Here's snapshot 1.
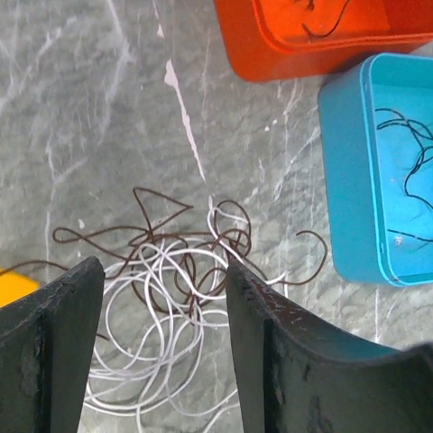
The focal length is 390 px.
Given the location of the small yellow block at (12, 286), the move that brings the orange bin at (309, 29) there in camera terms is 0.22 meters to the left, 0.21 meters down and 0.11 meters back.
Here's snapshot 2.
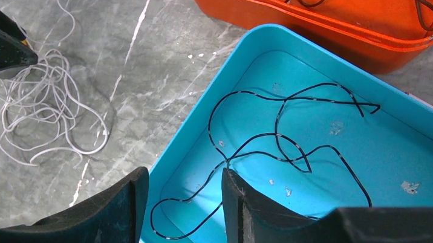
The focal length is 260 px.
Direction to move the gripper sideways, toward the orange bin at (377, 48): right.
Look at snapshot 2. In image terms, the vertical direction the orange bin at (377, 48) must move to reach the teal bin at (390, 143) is down.
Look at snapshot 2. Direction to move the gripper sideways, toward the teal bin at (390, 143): right.
